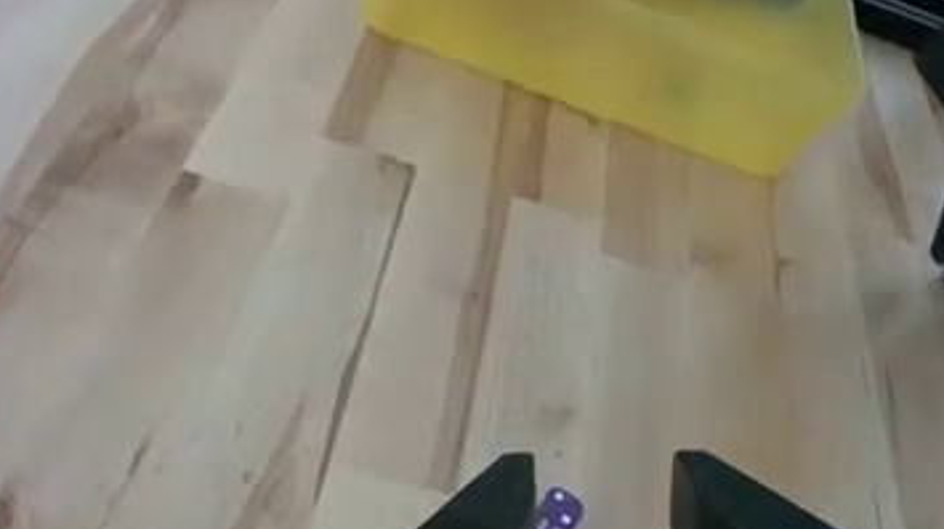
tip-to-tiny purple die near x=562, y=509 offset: 0.001 m to the left; 0.096 m down; 0.151 m forward
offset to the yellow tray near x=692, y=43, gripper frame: 0.064 m to the right; 0.045 m up; 0.328 m forward
